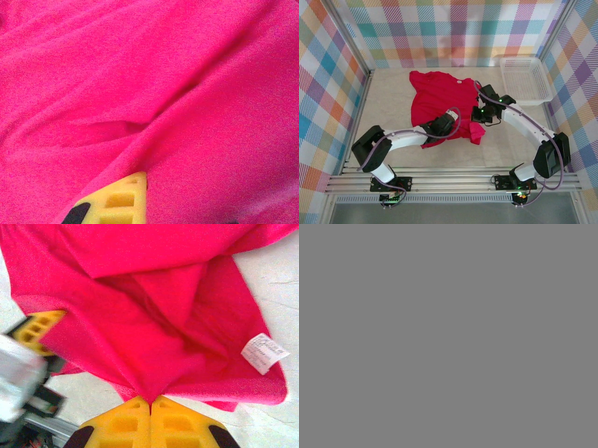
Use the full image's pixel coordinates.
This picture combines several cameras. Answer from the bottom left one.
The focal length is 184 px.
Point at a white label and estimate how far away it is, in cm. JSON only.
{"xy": [264, 353], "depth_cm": 17.1}
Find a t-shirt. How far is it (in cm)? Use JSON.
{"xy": [154, 331], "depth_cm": 19.9}
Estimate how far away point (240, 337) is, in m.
0.193
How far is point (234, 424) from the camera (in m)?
0.223
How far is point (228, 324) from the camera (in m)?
0.197
